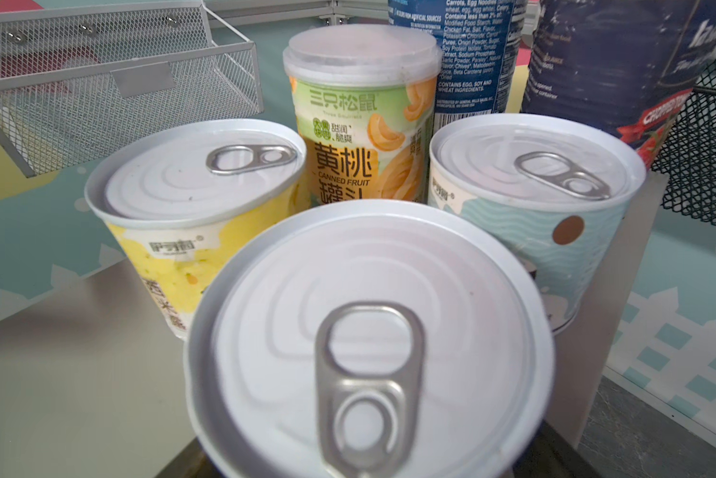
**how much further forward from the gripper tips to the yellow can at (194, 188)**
1.8in

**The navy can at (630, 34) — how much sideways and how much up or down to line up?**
right: 4.0in / up: 3.9in

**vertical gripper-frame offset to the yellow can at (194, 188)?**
up: 2.1in

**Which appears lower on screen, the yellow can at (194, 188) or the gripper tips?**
the gripper tips

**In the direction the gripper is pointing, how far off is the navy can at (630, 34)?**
3.3in

